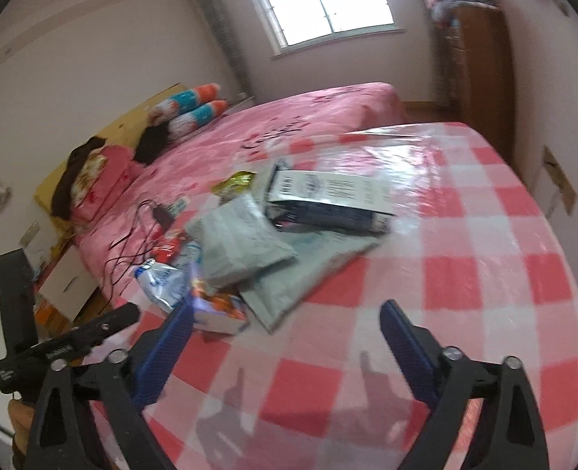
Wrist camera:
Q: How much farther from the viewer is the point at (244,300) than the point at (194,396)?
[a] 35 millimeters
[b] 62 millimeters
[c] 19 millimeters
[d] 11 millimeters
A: [b] 62 millimeters
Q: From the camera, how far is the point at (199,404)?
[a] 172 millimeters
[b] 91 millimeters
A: [a] 172 millimeters
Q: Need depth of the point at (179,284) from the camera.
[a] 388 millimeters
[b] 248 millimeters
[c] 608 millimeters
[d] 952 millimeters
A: [b] 248 millimeters
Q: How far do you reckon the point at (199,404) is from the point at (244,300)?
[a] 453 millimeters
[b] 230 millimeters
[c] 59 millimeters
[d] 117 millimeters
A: [d] 117 millimeters
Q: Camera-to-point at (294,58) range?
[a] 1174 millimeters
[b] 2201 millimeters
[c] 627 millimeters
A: [b] 2201 millimeters
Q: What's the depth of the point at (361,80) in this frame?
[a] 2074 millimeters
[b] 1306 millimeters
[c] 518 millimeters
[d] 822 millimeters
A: [a] 2074 millimeters
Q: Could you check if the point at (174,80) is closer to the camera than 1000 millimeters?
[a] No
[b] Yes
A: [a] No
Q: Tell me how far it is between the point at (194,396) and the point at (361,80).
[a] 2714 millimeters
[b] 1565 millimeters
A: [a] 2714 millimeters
